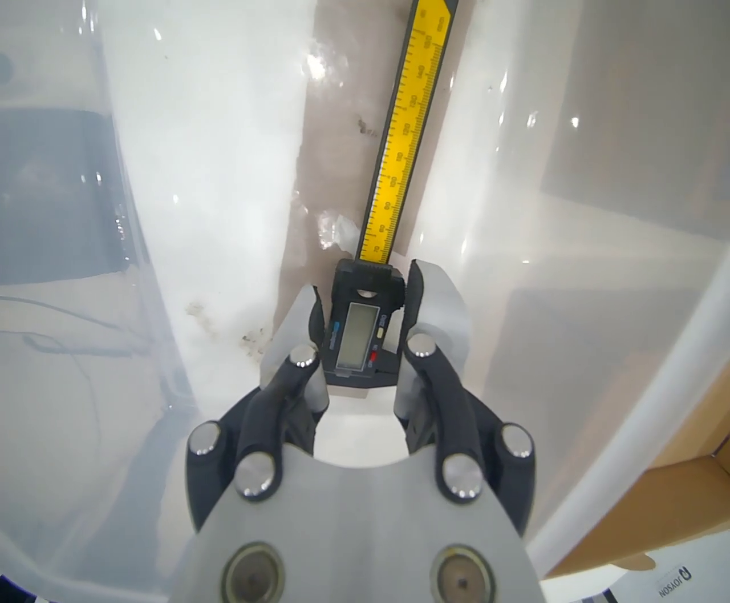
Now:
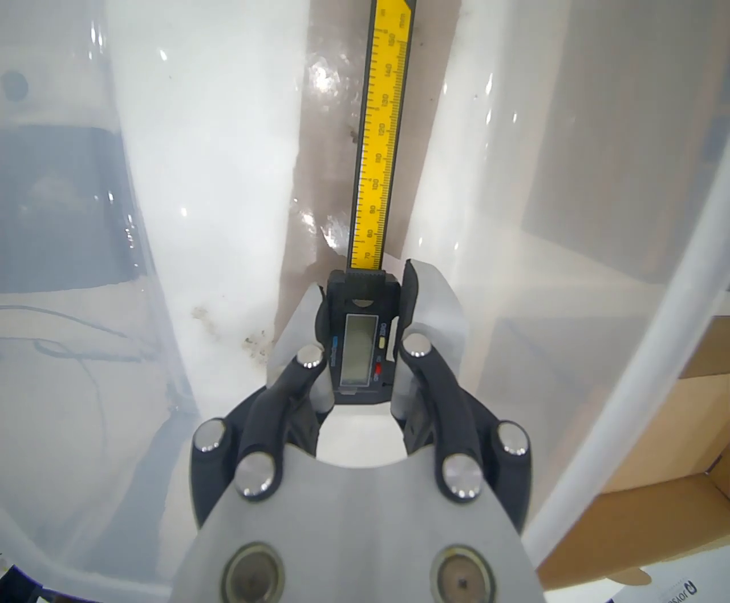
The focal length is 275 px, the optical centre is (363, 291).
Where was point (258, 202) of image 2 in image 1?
[255, 189]
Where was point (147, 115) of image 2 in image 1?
[139, 97]
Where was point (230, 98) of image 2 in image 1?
[226, 79]
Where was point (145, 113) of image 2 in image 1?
[137, 95]
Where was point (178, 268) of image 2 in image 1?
[171, 258]
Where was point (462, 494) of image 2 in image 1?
on the gripper
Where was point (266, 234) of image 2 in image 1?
[263, 224]
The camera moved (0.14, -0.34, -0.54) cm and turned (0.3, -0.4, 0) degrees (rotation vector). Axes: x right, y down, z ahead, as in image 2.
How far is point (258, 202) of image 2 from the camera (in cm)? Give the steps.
Same point in image 1: (255, 189)
Lens distortion: small
Corrected for the turn = (255, 189) rotated by (-0.3, 0.4, 0) degrees = (257, 191)
Parallax in y = 191 - 202 = -11 px
Pixels from centre = 191 - 291 = -100 px
Depth = (focal length × move down - pixels from centre × move ahead) / parallax = (275 × (-0.34) - (-100) × (-0.54)) / (-11) = (-93.5 - 54) / (-11) = -147.5 / (-11) = 13.4 cm
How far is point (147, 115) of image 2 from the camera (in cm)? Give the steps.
Same point in image 1: (139, 97)
Lens distortion: too large to triangulate
Estimated depth ≈ 10.9 cm
